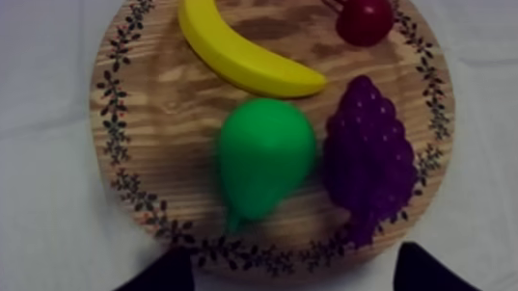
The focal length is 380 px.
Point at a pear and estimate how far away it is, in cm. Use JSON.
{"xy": [267, 139], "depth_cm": 22.6}
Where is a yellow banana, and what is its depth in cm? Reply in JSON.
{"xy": [262, 72], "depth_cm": 25.2}
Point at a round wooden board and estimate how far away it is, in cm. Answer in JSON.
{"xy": [164, 101], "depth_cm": 26.3}
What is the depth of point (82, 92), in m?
0.252
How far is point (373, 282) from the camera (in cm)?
28.2
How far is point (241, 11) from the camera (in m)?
0.291
